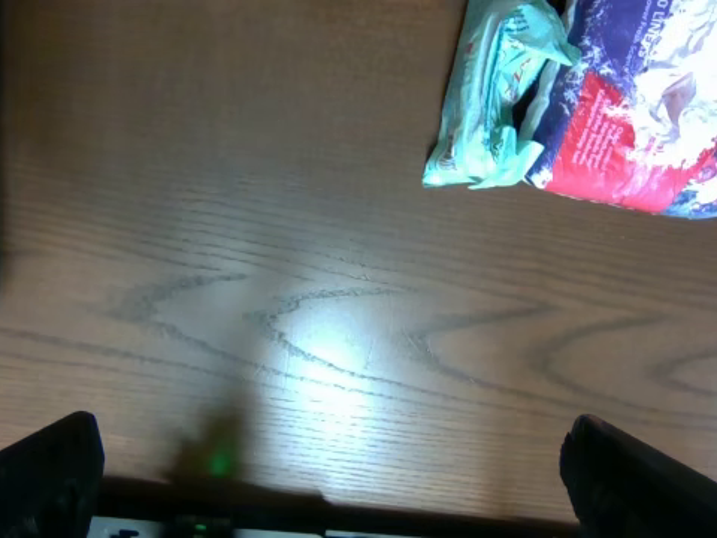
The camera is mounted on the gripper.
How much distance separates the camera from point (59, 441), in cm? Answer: 8.1 cm.
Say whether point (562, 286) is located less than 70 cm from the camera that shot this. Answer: Yes.
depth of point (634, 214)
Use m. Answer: 0.341 m.
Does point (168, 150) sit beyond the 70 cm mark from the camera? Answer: No.
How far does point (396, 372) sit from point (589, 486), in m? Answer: 0.287 m.
